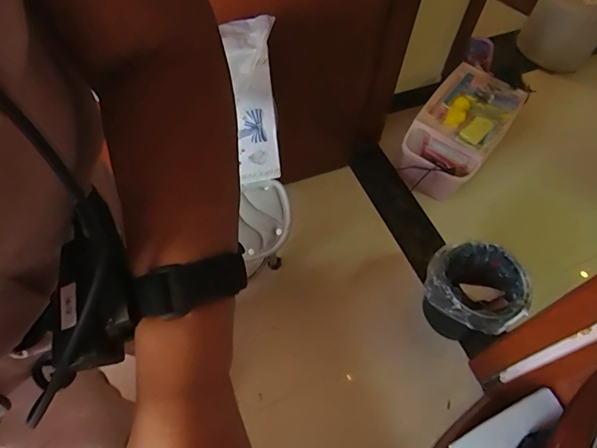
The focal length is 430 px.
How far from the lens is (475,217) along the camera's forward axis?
6.413 feet

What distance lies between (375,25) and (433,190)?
1.782 feet

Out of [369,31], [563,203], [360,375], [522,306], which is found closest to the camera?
[522,306]

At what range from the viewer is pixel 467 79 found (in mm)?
1490

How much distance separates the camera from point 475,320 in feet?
3.451

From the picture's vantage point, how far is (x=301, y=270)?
1.384 m

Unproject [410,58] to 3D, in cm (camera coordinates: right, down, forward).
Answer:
(40.9, -60.7, 159.8)

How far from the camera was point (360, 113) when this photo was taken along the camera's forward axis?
1.704m

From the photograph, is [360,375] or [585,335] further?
[360,375]

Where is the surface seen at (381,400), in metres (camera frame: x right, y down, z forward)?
(0.224, 0.477, 1.164)

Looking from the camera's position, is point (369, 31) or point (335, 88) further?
point (335, 88)

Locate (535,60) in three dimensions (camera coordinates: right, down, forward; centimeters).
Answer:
(113.5, -78.2, 207.9)

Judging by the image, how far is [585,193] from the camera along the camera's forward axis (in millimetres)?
1769

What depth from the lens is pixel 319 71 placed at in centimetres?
162.3

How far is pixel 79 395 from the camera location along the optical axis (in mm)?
504

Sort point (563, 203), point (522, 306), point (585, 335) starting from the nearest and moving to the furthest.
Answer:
point (585, 335) < point (522, 306) < point (563, 203)

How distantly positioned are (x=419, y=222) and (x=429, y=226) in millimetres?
35

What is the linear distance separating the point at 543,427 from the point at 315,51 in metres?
1.313

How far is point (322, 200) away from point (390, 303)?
0.406m

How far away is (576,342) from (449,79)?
1015mm

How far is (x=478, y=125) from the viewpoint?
141.1 cm

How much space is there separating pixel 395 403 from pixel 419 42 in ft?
4.008

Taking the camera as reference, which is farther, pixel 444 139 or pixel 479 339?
pixel 444 139
